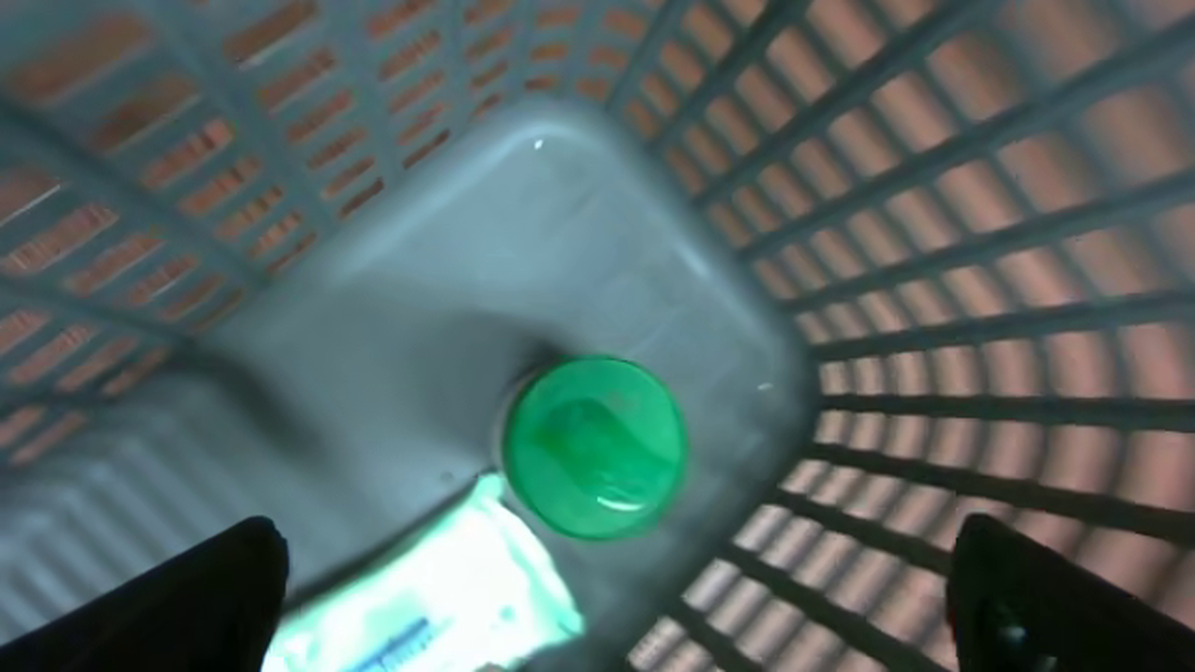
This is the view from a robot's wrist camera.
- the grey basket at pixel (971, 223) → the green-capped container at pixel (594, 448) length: 0.150 m
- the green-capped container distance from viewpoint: 0.177 m
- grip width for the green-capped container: 0.055 m
